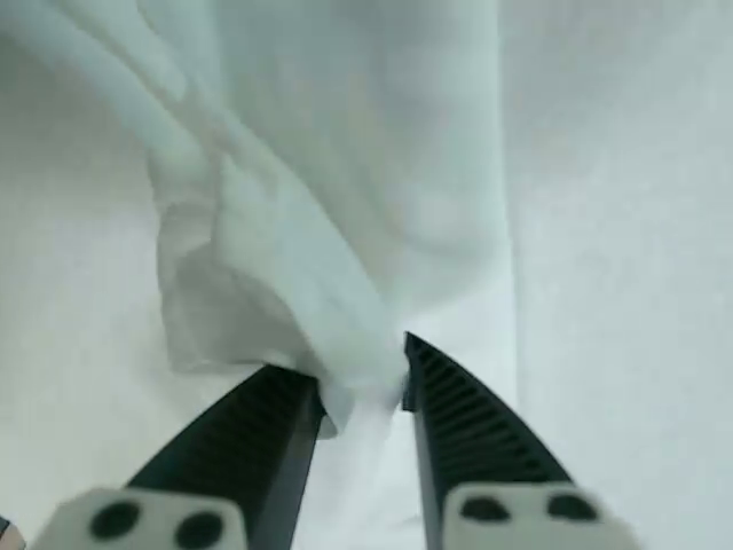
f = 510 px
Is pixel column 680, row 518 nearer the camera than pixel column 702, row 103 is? No
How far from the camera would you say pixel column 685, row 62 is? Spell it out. Eleven centimetres
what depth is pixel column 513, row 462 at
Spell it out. Nine centimetres
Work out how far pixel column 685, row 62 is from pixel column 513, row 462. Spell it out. Nine centimetres
